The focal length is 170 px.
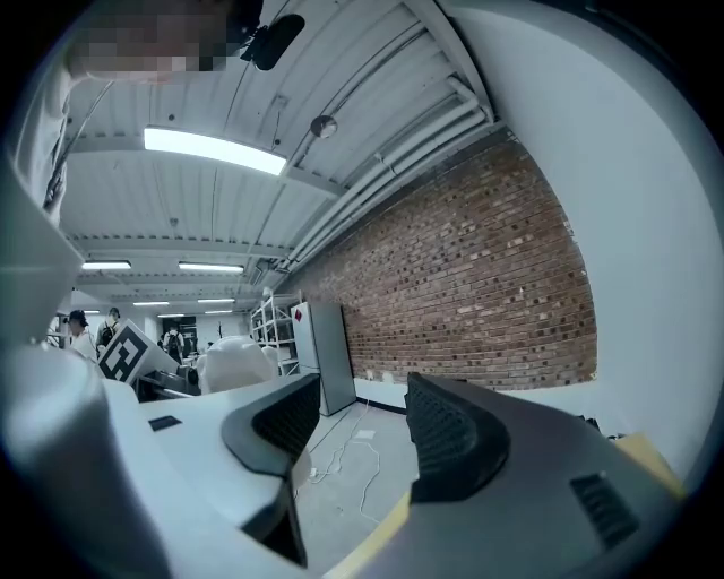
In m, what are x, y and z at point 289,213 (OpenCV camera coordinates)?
(-1.158, -1.213, 2.396)

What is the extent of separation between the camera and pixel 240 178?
1.574 m

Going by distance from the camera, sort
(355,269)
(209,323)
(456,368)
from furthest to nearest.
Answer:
1. (209,323)
2. (355,269)
3. (456,368)

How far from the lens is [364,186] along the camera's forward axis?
164.8 centimetres

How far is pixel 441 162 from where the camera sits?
56.08 inches

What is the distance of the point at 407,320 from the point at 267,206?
2.452 metres

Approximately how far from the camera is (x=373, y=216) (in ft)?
6.887

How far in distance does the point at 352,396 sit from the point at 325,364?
2.168 feet

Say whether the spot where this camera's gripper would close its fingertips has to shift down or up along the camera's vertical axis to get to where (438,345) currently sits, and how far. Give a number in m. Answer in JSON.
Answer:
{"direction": "down", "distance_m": 0.464}

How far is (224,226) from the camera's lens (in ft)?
7.430

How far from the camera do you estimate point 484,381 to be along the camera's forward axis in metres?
1.180

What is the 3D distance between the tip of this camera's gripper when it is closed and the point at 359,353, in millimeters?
2319

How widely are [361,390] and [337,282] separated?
1642 mm

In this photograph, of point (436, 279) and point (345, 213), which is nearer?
point (436, 279)

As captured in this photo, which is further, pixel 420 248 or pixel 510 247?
pixel 420 248

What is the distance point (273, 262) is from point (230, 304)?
2.308 meters

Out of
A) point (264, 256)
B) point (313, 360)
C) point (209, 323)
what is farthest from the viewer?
point (209, 323)

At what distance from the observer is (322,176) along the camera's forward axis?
1869 millimetres

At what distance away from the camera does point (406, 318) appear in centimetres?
176.9

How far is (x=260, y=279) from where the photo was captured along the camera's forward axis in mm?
3993

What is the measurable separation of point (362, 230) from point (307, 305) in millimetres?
1241

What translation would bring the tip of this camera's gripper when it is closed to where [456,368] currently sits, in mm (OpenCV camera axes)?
(853, 650, 1267)

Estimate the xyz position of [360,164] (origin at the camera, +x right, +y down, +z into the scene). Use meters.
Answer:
(-0.041, -1.513, 1.767)

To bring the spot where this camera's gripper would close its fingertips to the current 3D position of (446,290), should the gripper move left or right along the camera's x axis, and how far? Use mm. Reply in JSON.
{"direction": "right", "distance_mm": 759}

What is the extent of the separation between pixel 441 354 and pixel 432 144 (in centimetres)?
193.5

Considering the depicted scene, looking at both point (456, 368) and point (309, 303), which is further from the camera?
point (309, 303)

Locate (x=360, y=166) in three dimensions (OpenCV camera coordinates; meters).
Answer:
(-0.041, -1.506, 1.801)
